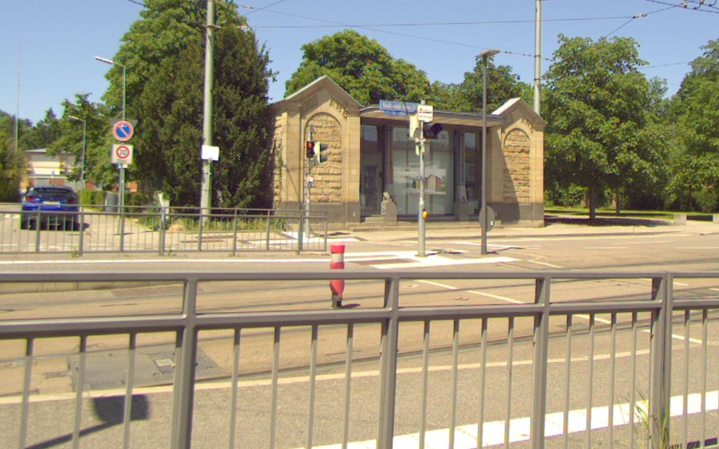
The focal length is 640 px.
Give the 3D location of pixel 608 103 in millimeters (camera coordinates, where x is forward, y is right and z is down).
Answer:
(29658, 12008, -5613)

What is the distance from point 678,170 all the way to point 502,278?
106 feet

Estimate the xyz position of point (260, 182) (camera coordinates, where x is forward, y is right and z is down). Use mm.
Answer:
(24608, -3774, -1575)

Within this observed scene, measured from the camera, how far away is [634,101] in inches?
1198

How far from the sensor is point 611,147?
94.8ft

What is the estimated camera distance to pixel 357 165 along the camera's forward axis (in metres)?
26.5

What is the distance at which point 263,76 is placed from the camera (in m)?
23.7

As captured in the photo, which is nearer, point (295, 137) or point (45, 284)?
point (45, 284)

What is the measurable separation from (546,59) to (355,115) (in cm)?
1365

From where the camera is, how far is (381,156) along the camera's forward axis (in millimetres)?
24659

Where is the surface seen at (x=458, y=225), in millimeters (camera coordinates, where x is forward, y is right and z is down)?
(24370, 3830, 30)

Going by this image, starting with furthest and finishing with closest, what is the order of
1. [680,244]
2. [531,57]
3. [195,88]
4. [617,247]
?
[531,57]
[195,88]
[680,244]
[617,247]

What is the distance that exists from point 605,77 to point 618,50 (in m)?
2.43

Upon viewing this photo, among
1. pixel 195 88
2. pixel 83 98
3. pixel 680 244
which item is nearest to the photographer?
pixel 680 244

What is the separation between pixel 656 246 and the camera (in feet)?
52.9

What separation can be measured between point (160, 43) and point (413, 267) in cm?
2875

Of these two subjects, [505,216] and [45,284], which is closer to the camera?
[45,284]

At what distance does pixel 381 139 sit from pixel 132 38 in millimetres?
18421

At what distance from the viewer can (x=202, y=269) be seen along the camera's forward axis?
10.6 metres

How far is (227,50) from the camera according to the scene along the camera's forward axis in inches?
894

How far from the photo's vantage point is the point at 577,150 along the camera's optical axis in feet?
95.8

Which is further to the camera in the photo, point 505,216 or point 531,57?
point 531,57

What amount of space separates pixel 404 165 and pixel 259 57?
22.7ft
